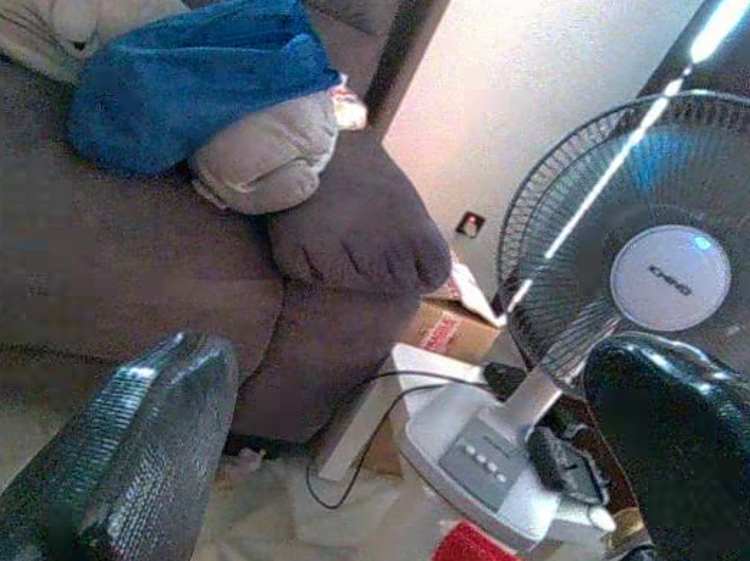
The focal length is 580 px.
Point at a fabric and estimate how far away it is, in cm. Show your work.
Location: (184, 75)
Edges: (70, 140), (306, 20)
Apparent span = √((306 - 70)² + (140 - 20)²) = 265 px
True span ≈ 39.0 cm
Depth = focal length · true span / apparent span = 580 · 39.0 / 265 = 85.4 cm
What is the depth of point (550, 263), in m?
0.656
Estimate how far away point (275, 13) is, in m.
0.849
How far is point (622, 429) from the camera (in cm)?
9.2
